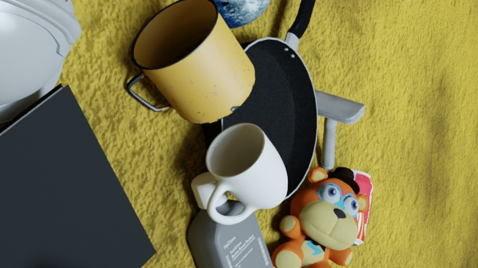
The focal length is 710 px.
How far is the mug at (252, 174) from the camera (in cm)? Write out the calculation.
Edges: (240, 123), (240, 221)
True size: about 10.8 cm
Size in pixels = 221 - 123 = 98 px
Depth = focal length * true size / size in pixels = 710 * 10.8 / 98 = 78.2 cm
